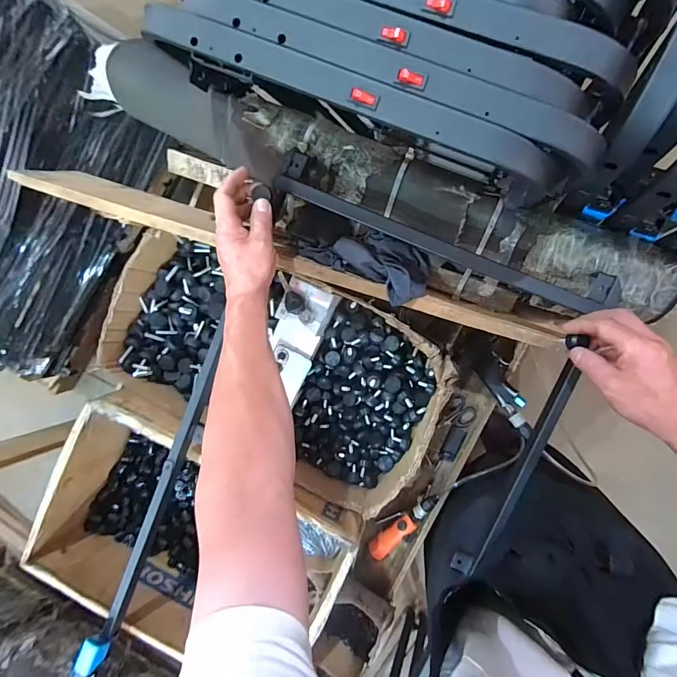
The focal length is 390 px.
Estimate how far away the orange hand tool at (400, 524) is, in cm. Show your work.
Edges: (370, 556), (436, 494)
True size across the line of sight ~ 18.8 cm
Size in the image = sqrt((436 - 370)**2 + (556 - 494)**2) = 91 px
Distance from the camera = focal length * true size / size in the image = 390 * 18.8 / 91 = 80.6 cm
